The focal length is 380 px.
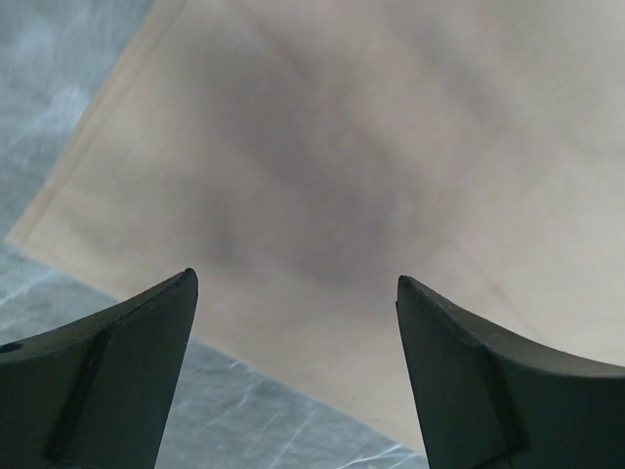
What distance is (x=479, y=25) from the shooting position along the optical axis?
15.7cm

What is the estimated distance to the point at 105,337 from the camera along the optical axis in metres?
0.086

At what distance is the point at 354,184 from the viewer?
0.180 m

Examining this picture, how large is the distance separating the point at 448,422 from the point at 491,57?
14.8 cm

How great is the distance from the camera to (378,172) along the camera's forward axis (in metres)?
0.180

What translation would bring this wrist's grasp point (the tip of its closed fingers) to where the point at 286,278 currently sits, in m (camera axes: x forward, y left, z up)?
(0.049, 0.007, -0.004)

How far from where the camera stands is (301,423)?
251 millimetres

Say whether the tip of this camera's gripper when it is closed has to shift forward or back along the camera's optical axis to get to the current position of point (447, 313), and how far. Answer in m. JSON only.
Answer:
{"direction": "back", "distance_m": 0.047}

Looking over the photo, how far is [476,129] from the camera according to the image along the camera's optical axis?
0.177 metres

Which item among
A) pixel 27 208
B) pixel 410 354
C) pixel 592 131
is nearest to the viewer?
pixel 410 354

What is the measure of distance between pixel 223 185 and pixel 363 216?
0.226 feet

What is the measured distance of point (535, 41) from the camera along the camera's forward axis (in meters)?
0.163

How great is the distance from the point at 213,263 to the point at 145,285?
3.6cm

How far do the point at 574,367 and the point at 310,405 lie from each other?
0.206 metres

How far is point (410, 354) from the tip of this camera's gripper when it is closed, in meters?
0.050

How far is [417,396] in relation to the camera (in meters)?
0.122

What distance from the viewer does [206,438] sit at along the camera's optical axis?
0.245 meters

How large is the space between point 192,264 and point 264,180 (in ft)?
0.181

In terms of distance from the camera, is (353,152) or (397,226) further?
(397,226)

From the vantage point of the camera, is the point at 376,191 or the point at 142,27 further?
the point at 376,191

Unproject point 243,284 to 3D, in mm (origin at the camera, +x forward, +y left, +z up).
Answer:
(196, 35, -25)

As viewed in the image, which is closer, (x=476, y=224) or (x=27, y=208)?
(x=27, y=208)

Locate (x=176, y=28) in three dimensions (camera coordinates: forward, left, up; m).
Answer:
(0.143, 0.051, 0.078)

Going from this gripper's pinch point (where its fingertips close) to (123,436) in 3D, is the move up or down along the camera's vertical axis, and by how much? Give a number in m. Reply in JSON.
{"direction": "down", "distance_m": 0.031}

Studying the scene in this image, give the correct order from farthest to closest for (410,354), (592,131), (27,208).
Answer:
(592,131)
(27,208)
(410,354)

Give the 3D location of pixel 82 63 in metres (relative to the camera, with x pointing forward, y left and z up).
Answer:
(0.143, 0.087, 0.066)

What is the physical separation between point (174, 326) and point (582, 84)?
0.203m
